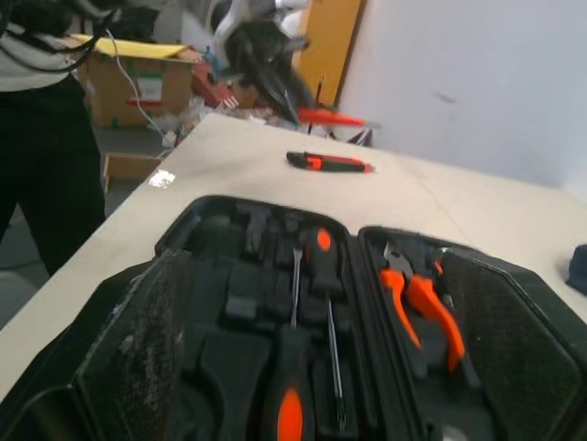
Query: Distance from camera to point (535,334): does it exceed 100 mm?
Result: no
Query: Please report how much more distance separates the camera from point (159,183) than from point (197,205). Reply in plain English.
Result: Compared with point (197,205), point (159,183) is farther from the lens by 82 mm.
Query: In this picture, how far from the camera is point (425,416)? Reply in plain English.
Result: Relative to the camera, point (425,416) sits at a depth of 177 mm.
Query: Determine whether point (139,409) is located at a distance greater than 100 mm from the camera.
Result: no
Query: Find the distance between point (378,339) and the camera. Reply in plain English.
Result: The depth at point (378,339) is 216 mm.
Query: Straight-line distance, point (425,416) to point (159,183)? Reply in plain English.
Result: Point (425,416) and point (159,183) sit about 320 mm from each other.
